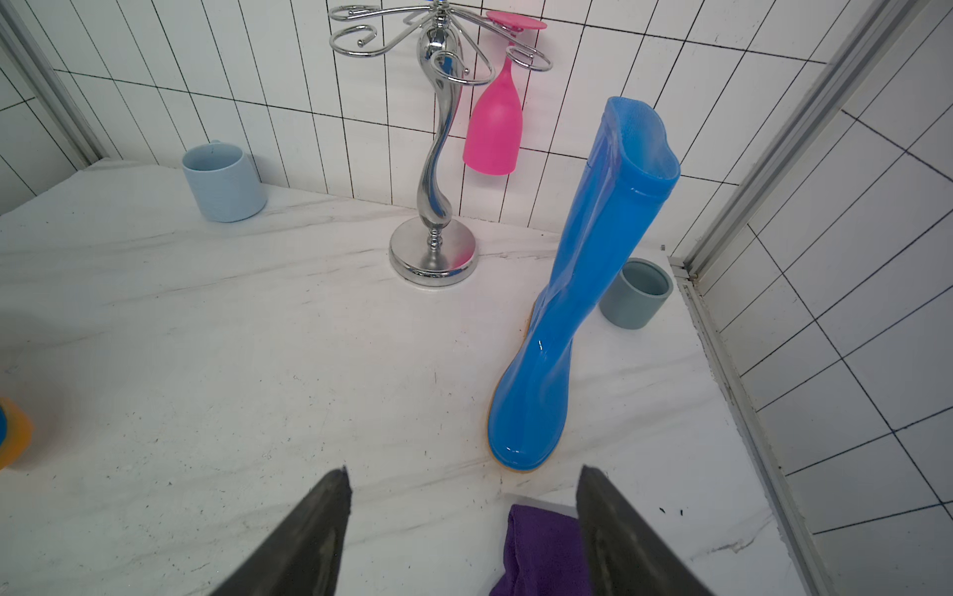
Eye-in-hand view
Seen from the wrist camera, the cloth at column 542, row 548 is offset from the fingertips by 6.0 cm to the right.
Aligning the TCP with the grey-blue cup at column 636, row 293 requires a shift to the right.
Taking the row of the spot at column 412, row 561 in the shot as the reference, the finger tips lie above it.
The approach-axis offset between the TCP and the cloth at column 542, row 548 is 10.5 cm.
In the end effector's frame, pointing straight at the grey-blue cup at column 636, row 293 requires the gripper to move down.
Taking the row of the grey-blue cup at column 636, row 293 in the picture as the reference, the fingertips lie below it.
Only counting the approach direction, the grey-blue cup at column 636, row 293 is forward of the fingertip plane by 34.7 cm.
